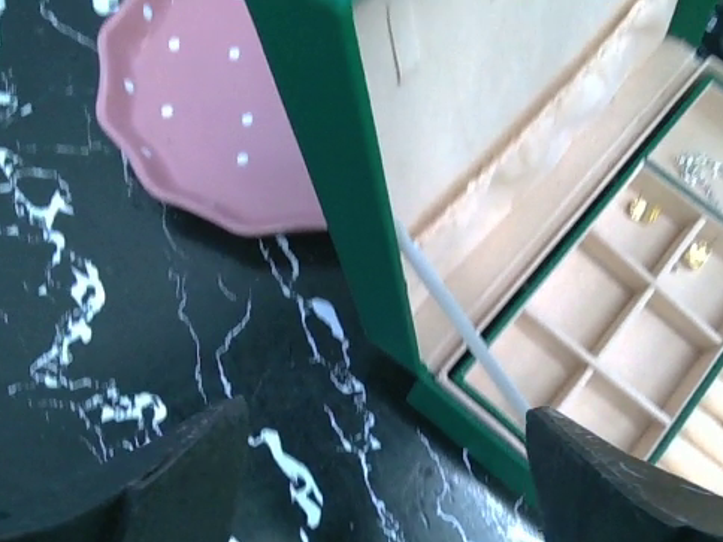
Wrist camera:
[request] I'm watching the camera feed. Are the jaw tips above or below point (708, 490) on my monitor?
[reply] The jaw tips appear above point (708, 490) in the image.
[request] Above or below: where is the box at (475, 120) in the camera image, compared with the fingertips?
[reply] The box at (475, 120) appears above the fingertips in the camera image.
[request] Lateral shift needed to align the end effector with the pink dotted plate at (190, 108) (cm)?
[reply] The left/right gap between the gripper fingers and the pink dotted plate measures 11.5 centimetres left.
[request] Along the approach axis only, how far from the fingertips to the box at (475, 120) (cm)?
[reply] The along-axis distance from the fingertips to the box at (475, 120) works out to 10.0 centimetres.
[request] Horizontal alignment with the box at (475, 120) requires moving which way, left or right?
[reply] The box at (475, 120) is positioned to the gripper's right.
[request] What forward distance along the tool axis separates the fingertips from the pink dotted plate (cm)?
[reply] The fingertips would draw even with the pink dotted plate after a forward move of 22.7 centimetres.
